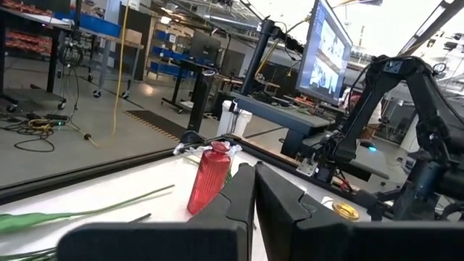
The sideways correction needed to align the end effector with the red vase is 0.04m to the left.
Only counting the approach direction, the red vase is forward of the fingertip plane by 0.25m.
